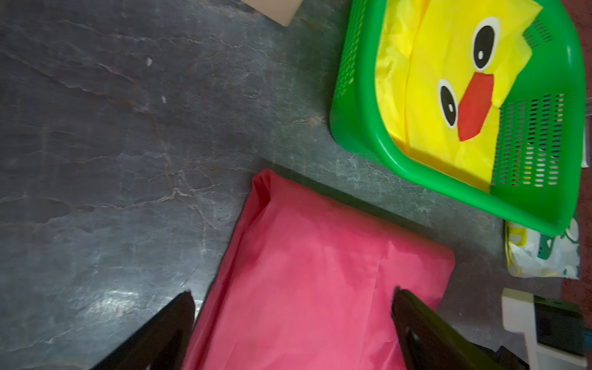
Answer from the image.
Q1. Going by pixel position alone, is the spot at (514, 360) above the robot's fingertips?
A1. No.

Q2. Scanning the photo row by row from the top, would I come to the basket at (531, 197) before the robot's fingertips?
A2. Yes.

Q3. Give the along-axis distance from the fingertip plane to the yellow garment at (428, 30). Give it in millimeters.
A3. 208 millimeters.

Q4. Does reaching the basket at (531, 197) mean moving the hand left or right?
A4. Right.

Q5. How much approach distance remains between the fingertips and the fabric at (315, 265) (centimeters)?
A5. 6.8 centimeters.

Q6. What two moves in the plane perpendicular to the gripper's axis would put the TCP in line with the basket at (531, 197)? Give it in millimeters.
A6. Right: 346 millimeters; down: 64 millimeters.

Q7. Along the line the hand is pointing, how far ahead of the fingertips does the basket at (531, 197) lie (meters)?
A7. 0.198 meters.

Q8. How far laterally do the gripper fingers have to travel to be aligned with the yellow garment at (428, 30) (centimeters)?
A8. Right: 14.6 centimeters.

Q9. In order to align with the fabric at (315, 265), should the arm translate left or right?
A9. Right.

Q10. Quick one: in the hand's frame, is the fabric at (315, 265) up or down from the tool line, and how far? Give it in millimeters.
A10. Down: 52 millimeters.

